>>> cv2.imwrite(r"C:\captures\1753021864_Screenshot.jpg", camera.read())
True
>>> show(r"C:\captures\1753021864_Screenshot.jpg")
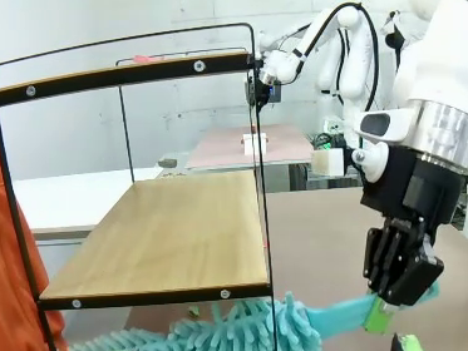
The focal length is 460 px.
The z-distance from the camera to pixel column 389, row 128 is 42.4 centimetres.
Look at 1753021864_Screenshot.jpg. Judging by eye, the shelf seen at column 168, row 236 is 47.8 centimetres from the camera.
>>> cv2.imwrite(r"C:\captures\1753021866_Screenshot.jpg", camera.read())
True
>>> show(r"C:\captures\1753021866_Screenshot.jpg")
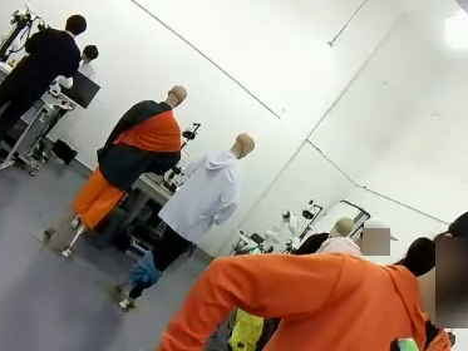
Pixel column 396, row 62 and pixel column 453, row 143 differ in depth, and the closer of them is pixel column 453, row 143.
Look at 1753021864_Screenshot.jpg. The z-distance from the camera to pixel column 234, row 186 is 65.1 centimetres.
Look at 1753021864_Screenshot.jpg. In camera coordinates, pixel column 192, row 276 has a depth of 37.8 centimetres.
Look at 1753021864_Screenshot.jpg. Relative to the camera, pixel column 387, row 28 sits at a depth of 242.5 centimetres.
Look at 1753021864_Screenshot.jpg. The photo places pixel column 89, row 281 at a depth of 38.2 centimetres.
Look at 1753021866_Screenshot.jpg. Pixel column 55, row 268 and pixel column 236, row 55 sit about 390.4 centimetres from each other.
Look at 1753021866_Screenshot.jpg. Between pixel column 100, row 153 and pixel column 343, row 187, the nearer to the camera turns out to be pixel column 100, row 153.
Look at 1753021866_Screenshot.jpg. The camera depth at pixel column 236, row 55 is 602.9 centimetres.
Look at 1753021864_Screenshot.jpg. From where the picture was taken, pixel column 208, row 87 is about 367.7 centimetres away.
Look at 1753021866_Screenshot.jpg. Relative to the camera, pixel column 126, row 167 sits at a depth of 350.4 centimetres.
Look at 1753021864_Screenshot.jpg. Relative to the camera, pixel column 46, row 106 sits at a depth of 254.3 centimetres.
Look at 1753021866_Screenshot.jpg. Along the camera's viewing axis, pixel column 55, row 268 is 320.9 centimetres out.
